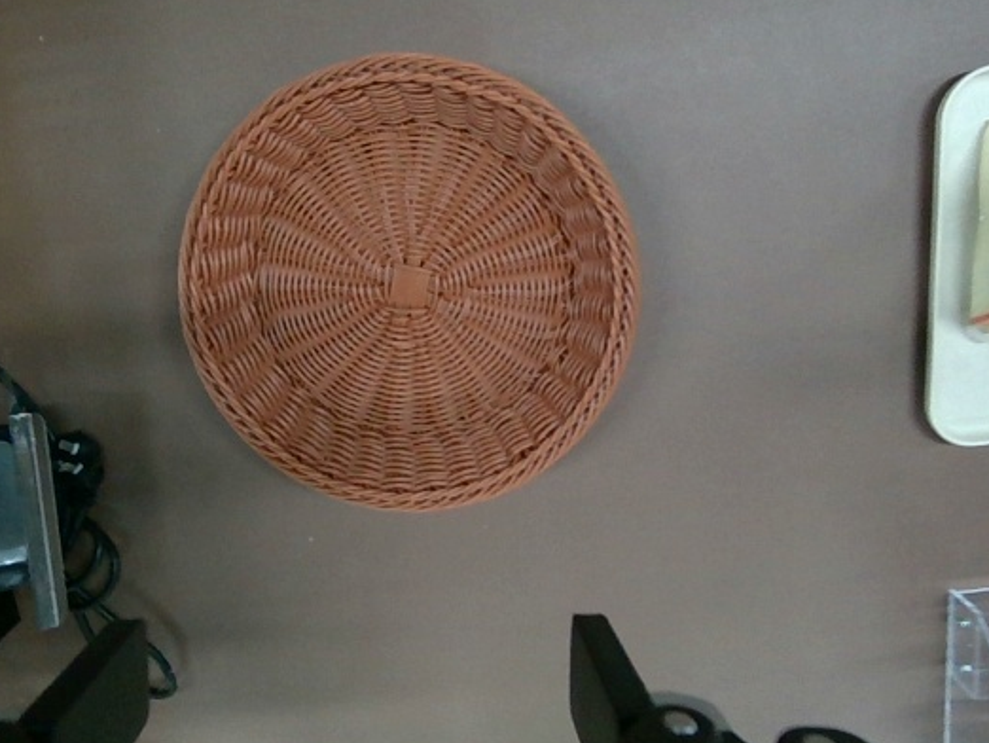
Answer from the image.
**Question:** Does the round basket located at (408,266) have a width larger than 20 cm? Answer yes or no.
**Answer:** yes

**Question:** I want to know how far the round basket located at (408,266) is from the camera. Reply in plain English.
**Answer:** From where the picture was taken, the round basket located at (408,266) is about 50.2 cm away.

